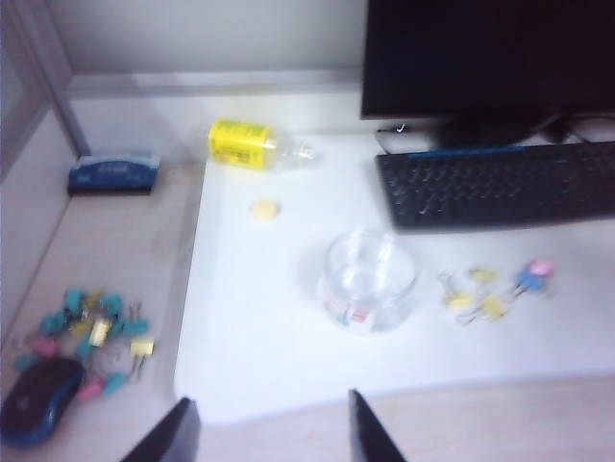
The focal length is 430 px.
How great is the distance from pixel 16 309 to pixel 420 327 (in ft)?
1.597

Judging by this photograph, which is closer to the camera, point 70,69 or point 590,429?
point 590,429

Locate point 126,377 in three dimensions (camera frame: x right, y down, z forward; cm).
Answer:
(-20.9, 16.1, 48.5)

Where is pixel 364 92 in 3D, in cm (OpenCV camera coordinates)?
(6.7, -19.0, 59.8)

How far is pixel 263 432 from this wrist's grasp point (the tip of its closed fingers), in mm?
392

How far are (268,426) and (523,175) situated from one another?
46.8 centimetres

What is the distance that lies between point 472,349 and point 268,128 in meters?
0.404

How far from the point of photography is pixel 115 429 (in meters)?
0.447

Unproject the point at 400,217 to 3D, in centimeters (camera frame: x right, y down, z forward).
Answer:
(10.9, -2.0, 56.4)

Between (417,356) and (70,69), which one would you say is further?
(70,69)

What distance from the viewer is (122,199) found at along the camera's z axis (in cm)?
69.4

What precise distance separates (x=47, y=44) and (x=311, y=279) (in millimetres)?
504

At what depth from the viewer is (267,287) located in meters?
0.506

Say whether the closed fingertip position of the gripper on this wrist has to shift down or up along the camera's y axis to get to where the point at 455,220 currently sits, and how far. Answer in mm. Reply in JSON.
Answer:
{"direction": "up", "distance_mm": 52}

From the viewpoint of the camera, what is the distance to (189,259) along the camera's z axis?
0.608 m

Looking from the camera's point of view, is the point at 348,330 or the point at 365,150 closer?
the point at 348,330

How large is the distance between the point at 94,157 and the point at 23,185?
17.0cm

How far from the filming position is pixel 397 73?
0.576 metres

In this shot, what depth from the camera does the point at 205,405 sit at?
40.9cm

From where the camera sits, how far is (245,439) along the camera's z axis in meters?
0.442

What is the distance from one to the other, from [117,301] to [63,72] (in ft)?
1.207

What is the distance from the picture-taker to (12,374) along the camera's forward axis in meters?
0.476

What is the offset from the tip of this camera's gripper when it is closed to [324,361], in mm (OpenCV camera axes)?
(18, 92, 346)

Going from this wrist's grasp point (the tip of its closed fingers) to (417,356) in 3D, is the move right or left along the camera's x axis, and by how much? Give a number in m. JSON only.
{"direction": "right", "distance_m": 0.113}

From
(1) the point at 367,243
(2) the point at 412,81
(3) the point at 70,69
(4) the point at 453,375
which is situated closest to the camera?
(4) the point at 453,375

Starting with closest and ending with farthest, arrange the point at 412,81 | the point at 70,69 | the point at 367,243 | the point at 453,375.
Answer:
the point at 453,375
the point at 367,243
the point at 412,81
the point at 70,69

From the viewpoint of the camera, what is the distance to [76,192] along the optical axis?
692mm
